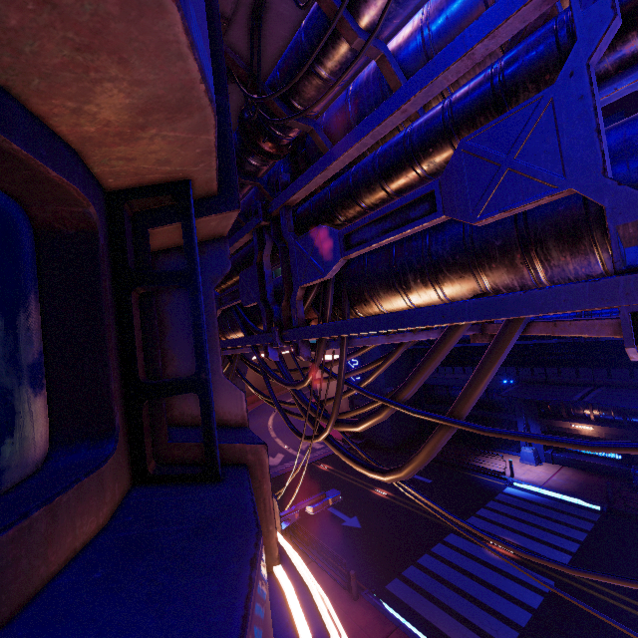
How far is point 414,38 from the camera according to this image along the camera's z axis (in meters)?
3.94

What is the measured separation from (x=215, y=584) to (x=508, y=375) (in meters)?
27.5

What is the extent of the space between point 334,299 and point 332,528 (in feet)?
58.5

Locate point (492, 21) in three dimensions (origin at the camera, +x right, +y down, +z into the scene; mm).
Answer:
(1313, -2246, 2408)

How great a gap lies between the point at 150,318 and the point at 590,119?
2.97 m

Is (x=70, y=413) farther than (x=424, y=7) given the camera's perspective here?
No

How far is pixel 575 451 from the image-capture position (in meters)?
21.5

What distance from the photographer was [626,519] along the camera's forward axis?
1590cm

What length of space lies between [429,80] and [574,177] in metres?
1.59

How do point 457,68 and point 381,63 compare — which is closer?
point 457,68

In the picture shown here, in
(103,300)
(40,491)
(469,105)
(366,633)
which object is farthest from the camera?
(366,633)

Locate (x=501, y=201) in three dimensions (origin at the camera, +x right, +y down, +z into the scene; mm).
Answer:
(1421, -910, 2479)

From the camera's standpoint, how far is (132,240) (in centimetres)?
168

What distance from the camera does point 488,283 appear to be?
10.6ft

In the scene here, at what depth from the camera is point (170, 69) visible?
1054mm

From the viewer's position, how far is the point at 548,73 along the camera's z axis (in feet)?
8.32

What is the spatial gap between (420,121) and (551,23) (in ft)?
4.05

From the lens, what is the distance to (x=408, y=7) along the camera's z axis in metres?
3.49

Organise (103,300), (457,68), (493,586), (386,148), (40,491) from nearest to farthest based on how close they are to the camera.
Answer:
1. (40,491)
2. (103,300)
3. (457,68)
4. (386,148)
5. (493,586)

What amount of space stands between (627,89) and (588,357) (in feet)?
73.2

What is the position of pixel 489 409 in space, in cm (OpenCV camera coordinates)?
(1391, 734, 2595)

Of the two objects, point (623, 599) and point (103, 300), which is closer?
point (103, 300)

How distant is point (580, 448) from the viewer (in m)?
2.68
